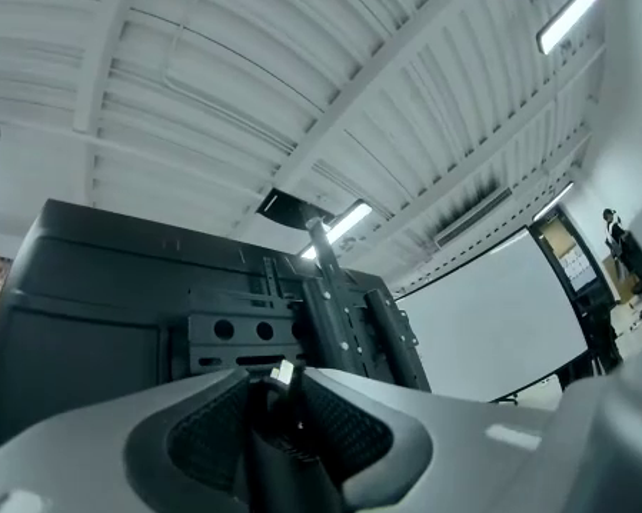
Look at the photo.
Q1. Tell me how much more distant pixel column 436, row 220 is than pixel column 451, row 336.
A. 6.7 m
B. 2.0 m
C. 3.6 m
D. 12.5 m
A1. B

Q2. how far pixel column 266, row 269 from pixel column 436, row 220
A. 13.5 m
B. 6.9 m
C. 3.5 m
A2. C

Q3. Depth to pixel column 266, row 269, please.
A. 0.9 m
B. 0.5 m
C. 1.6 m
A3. B

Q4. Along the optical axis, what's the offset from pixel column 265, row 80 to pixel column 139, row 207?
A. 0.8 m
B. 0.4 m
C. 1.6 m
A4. B

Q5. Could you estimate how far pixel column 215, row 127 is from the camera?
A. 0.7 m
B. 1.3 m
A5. B

